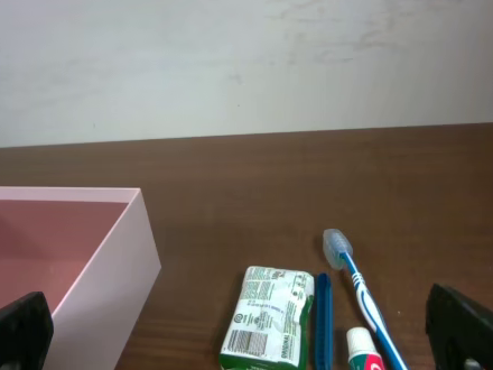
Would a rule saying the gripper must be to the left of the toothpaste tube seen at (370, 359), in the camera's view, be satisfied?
yes
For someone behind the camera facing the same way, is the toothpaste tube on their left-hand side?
no
